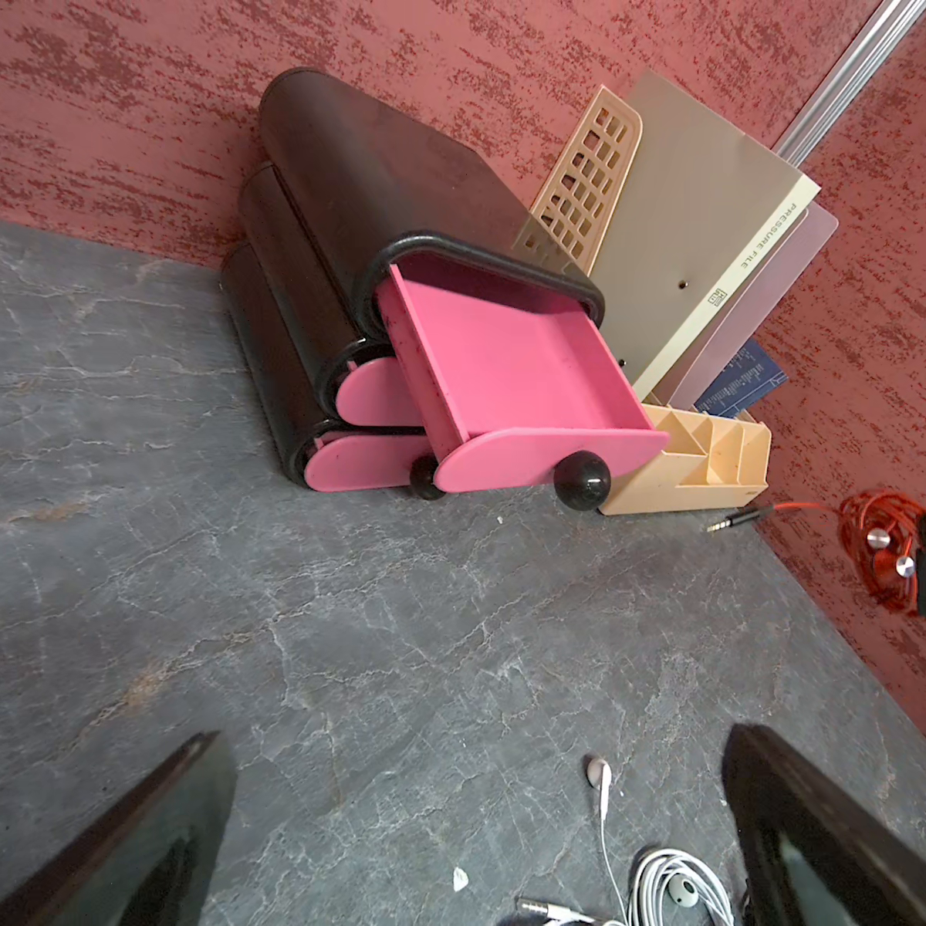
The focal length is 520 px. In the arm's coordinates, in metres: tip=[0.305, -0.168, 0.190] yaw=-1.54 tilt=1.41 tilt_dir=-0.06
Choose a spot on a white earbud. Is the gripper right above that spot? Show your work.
White earbud: pixel (596, 769)
Going straight down, the gripper lands: below the image
Gap right in the image: about 0.180 m
Gap up in the image: about 0.100 m
Image right, in the arm's axes = (cos(yaw), sin(yaw)) = (cos(-1.54), sin(-1.54)) = (0.031, -1.000)
Image up, in the arm's axes = (-sin(yaw), cos(yaw)) = (1.000, 0.031)
Move = gap right * image right + gap up * image up = 0.180 * (0.031, -1.000) + 0.100 * (1.000, 0.031) = (0.106, -0.177) m
Goal = tip + move = (0.305, -0.168) + (0.106, -0.177) = (0.411, -0.345) m
Distance to move = sqrt(0.106^2 + (-0.177)^2) = 0.206 m
Lined up (within 0.02 m)? 0.206 >= 0.02, so no
